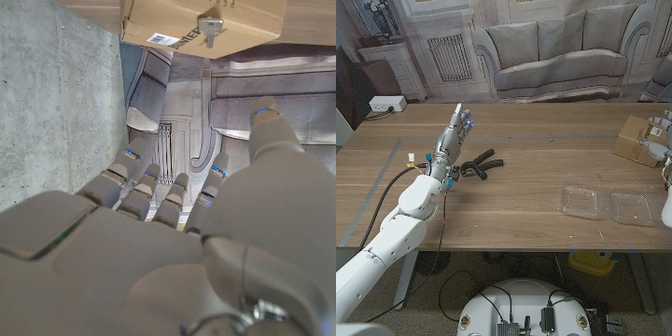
**Question:** I'm trying to figure out how much farther back the surface at 253,57 is than the key seen at 209,27. Any idea?
a. 20.2 inches
b. 13.2 inches
**Answer:** b.

**Question:** Which of these two is further from the camera: the surface at 58,130, the surface at 94,130?
a. the surface at 58,130
b. the surface at 94,130
**Answer:** b.

**Question:** Range to the surface at 181,55?
a. 22.6 inches
b. 40.5 inches
**Answer:** a.

**Question:** Is the surface at 243,80 out past 12 inches from the camera?
a. Yes
b. No
**Answer:** a.

**Question:** Check: the surface at 108,53 nearer than 10 inches to camera?
a. Yes
b. No
**Answer:** b.

**Question:** Along the viewing direction, how far away is the surface at 141,94?
a. 23.1 inches
b. 41.7 inches
**Answer:** a.

**Question:** Report the point-to-point distance between the surface at 243,80 and the key seen at 209,27.
a. 11.1 inches
b. 7.8 inches
c. 15.9 inches
**Answer:** c.

**Question:** What's the straight distance from the surface at 181,55 over to the surface at 141,94?
a. 9.5 inches
b. 5.7 inches
c. 15.6 inches
**Answer:** b.

